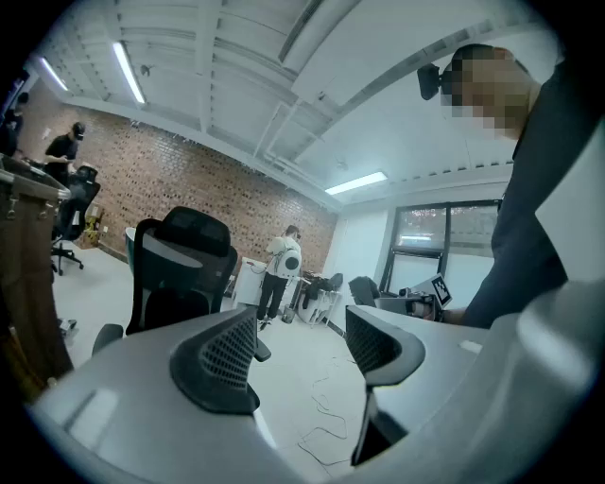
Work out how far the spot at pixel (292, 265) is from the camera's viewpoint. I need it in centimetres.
Somewhere near 195.3 centimetres.
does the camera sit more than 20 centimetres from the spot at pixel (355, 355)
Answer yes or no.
no
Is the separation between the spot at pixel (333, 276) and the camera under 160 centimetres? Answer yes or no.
no
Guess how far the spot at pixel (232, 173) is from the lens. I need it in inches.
92.1 inches or so.
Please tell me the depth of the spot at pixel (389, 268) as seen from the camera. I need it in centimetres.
Around 238.2 centimetres.
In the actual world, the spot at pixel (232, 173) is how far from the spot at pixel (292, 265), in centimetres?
Roughly 200.4 centimetres.
